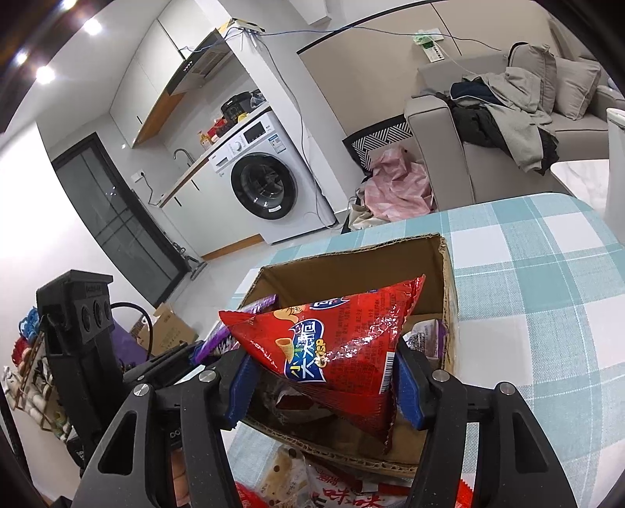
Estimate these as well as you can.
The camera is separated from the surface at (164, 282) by 8.3 feet.
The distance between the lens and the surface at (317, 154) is 4.9 feet.
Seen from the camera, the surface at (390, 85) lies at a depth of 5.4 feet.
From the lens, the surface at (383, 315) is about 0.3 feet away.
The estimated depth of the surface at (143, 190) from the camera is 7.6 feet.
